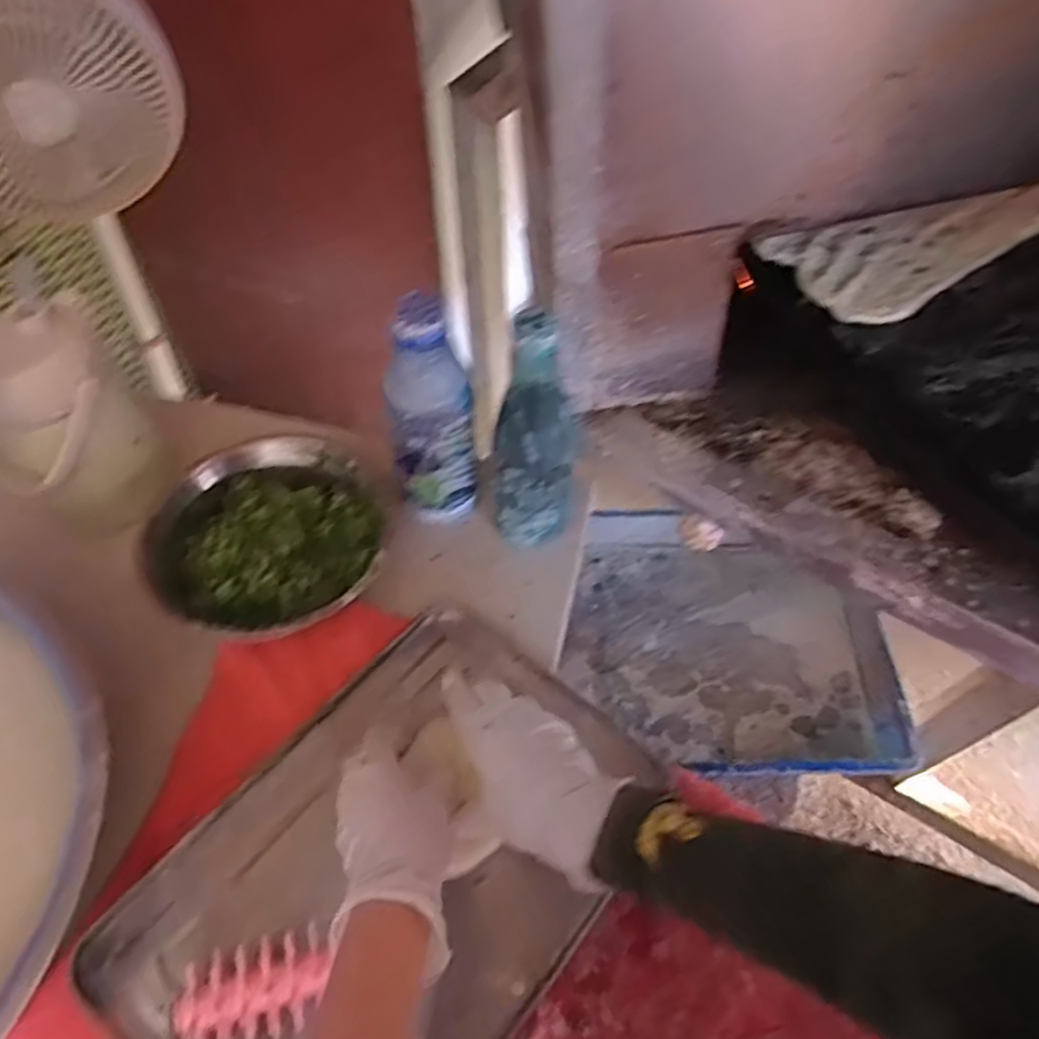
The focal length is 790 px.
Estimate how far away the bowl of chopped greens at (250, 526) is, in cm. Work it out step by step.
Edge pixels: (143, 537), (385, 537)
Real size ≈ 18.7 cm
Size in pixels = 385 - 143 = 242 px
Depth = focal length × real size / size in pixels = 790 × 18.7 / 242 = 61.0 cm
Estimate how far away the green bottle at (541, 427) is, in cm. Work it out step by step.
Edge pixels: (547, 313), (524, 547)
Real size ≈ 17.6 cm
Size in pixels = √((547 - 524)² + (547 - 313)²) = 235 px
Depth = focal length × real size / size in pixels = 790 × 17.6 / 235 = 59.2 cm
